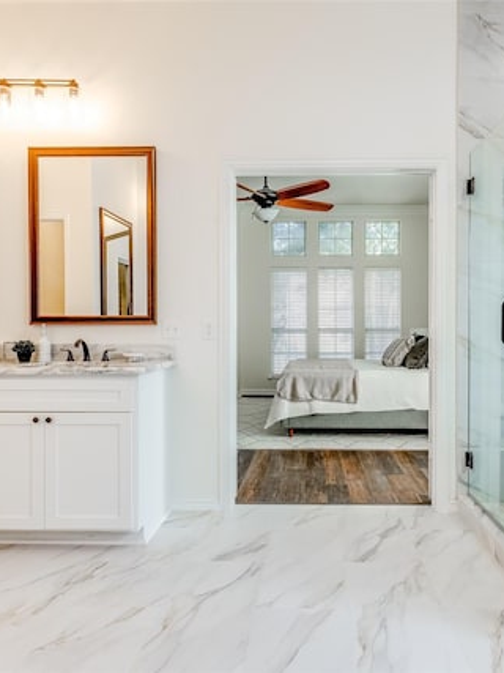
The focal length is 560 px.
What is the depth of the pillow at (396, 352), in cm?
555.5
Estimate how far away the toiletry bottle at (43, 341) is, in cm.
304.1
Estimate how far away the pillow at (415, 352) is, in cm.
532.4
